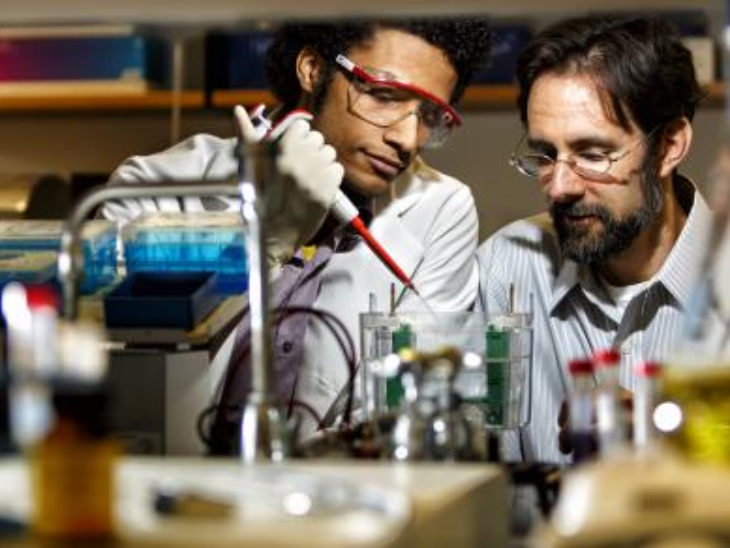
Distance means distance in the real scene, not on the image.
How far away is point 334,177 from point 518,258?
576 millimetres

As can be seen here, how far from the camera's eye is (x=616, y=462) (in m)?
1.06

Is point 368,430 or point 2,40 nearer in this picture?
point 368,430

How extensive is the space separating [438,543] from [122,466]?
0.86ft

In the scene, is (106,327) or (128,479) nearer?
(128,479)

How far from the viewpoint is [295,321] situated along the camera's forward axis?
8.35 ft

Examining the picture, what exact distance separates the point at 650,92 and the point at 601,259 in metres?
0.29

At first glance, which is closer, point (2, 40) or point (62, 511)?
point (62, 511)

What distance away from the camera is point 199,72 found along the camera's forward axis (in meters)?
3.54

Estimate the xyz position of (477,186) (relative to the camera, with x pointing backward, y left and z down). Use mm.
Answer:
(-2987, -191, -148)

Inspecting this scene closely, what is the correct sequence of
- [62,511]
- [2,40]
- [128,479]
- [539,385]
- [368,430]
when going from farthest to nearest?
[2,40], [539,385], [368,430], [128,479], [62,511]

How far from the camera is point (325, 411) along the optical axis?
98.3 inches

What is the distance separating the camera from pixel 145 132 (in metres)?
3.73

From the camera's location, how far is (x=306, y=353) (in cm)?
253

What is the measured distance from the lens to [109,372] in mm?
1991

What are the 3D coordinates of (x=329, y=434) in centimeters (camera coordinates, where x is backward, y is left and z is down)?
(-198, 4, 18)

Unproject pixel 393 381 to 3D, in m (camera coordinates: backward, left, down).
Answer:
(-2.06, -0.03, 0.13)

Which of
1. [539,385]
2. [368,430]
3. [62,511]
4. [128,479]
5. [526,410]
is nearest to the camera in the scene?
[62,511]

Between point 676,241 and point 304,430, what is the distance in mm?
959

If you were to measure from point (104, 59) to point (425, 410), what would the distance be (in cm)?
207

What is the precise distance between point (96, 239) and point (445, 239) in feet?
2.96

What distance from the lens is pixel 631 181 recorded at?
2932mm

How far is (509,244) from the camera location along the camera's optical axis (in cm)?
307
